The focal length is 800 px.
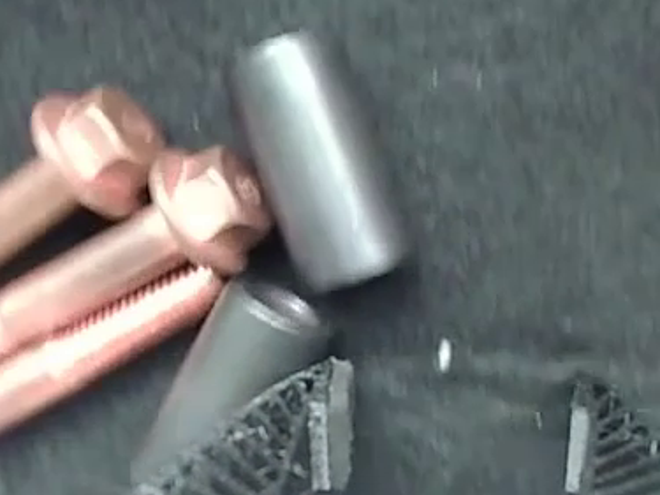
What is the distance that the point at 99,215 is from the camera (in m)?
0.140

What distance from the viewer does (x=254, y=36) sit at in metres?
0.133

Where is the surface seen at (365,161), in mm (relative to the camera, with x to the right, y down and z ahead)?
(5, -13, 118)

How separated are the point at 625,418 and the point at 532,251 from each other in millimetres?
31

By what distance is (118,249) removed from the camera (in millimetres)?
129

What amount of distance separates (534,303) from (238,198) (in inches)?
1.95

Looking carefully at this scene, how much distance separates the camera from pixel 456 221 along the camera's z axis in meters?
0.128

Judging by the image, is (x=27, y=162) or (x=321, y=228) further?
(x=27, y=162)

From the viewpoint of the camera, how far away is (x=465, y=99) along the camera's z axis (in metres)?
0.126

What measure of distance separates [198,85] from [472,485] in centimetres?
8.1

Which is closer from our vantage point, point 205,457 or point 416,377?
point 205,457

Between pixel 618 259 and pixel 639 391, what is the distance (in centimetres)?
2.1

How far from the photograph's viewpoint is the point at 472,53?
12.5cm

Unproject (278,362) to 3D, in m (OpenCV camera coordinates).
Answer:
(-0.008, 0.018, 0.123)

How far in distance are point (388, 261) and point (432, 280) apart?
1.7cm

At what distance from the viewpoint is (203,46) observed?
13.5cm

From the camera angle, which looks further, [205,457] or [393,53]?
[393,53]

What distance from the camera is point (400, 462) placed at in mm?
134

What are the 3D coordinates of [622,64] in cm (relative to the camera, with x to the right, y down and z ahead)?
(4.4, -2.8, 12.0)

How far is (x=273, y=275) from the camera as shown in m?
0.135
